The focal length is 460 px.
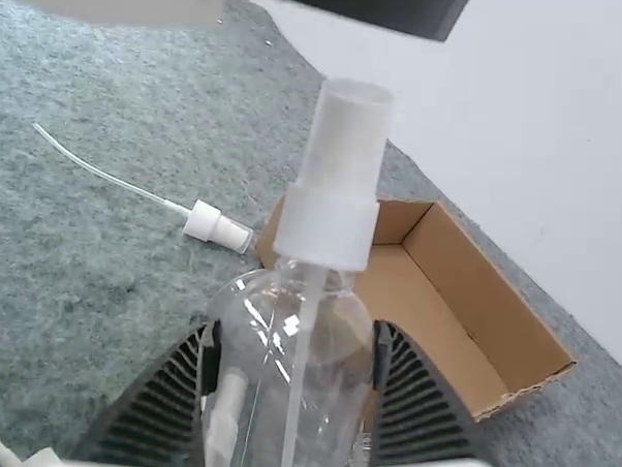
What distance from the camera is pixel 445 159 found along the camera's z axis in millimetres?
519

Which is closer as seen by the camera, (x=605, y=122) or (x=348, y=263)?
(x=348, y=263)

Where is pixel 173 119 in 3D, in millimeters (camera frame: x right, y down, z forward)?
(-115, -95, 391)

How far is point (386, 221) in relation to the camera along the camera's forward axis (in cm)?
36.7

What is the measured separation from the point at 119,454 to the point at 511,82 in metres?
0.481

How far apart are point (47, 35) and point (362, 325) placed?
0.411 metres

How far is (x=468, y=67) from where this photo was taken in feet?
1.601

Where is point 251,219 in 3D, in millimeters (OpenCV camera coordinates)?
(-43, -10, 341)

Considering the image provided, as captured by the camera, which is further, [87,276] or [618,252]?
[618,252]

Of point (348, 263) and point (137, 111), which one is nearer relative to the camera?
point (348, 263)

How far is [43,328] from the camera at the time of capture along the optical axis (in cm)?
21.9

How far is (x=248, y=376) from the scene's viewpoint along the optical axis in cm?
12.2

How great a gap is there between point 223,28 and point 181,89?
0.649 feet

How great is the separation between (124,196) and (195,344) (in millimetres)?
213

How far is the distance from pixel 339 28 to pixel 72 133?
1.281 ft

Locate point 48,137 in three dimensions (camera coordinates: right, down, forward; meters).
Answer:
(-0.174, -0.063, 0.311)

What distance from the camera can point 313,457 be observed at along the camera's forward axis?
0.414ft

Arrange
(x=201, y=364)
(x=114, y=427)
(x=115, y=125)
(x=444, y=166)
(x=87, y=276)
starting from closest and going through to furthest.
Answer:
1. (x=114, y=427)
2. (x=201, y=364)
3. (x=87, y=276)
4. (x=115, y=125)
5. (x=444, y=166)

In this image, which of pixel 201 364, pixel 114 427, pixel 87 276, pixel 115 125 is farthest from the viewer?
pixel 115 125

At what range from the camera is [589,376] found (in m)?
0.385

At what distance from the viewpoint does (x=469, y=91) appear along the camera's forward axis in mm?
490

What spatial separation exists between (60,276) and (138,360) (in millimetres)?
62

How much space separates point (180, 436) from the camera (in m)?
0.087
